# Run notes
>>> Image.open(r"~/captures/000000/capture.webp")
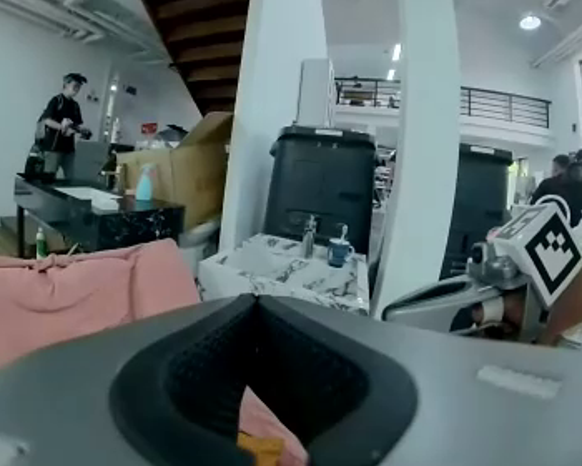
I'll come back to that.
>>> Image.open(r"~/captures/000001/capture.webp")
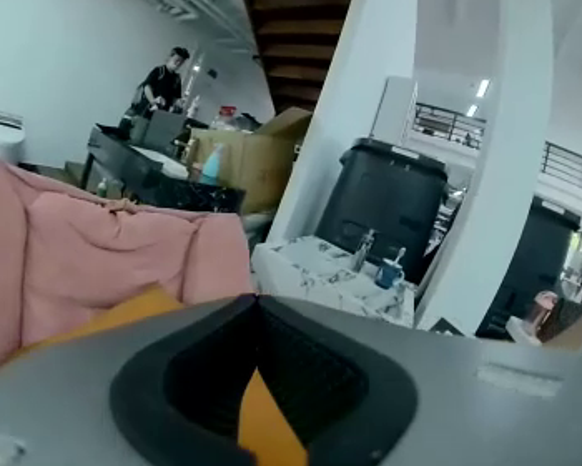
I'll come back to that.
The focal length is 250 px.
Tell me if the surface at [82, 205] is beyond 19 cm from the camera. yes
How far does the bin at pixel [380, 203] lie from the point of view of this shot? 123 cm
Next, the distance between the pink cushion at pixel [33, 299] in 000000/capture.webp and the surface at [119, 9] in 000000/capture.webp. 318 cm
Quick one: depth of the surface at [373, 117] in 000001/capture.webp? 206 cm
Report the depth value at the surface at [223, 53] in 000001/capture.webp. 331 cm
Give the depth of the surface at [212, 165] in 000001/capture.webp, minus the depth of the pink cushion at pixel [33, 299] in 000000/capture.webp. 89 cm
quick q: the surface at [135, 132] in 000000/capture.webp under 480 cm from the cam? yes
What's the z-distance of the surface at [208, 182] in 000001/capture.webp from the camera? 108 cm
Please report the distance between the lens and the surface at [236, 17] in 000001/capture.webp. 243 cm
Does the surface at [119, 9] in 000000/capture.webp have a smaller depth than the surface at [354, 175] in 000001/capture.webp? no
